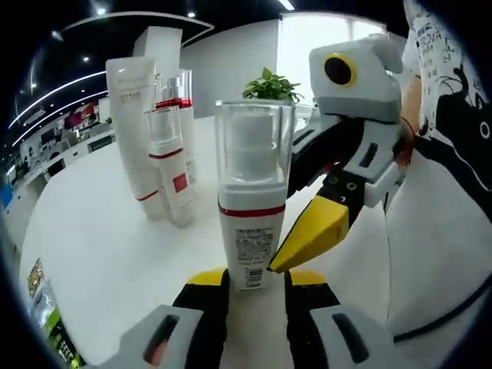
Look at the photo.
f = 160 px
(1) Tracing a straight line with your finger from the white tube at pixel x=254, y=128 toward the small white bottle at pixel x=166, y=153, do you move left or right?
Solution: Left.
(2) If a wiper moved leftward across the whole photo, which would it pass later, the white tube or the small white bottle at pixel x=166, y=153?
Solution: The small white bottle.
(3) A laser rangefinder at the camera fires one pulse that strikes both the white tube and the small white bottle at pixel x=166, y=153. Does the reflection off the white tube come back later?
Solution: No.
